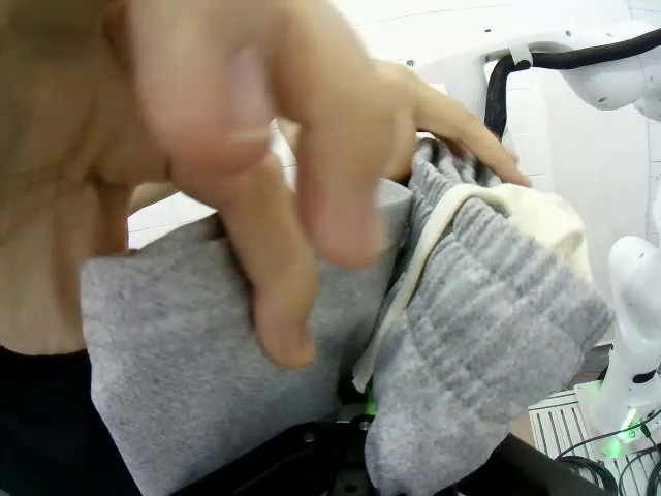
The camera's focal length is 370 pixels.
Could you estimate how far the surface at (591, 129) is from the camera, in m? Roughly is fine.
1.3 meters
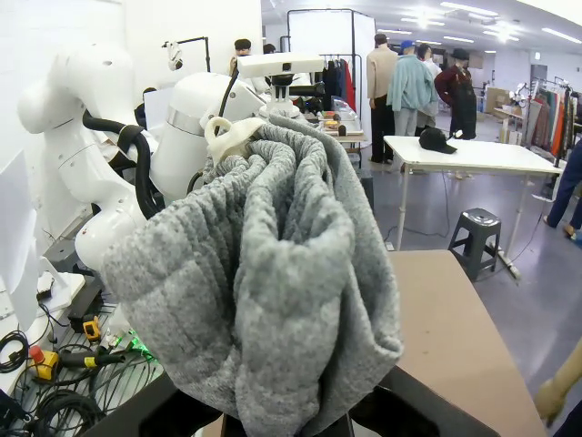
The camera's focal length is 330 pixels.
Could you estimate how far the surface at (491, 373) is from the camera, in m? Roughly is fine.
0.5 meters
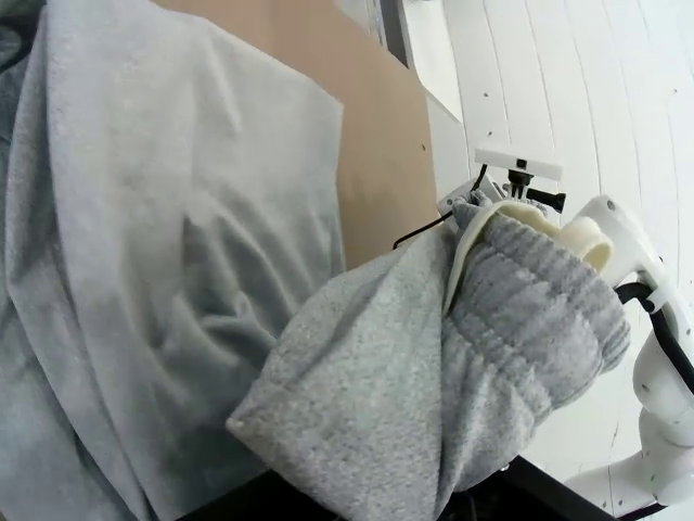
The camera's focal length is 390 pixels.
Could you estimate how far the surface at (275, 321) is from the camera, in m? Roughly is fine.
0.3 meters
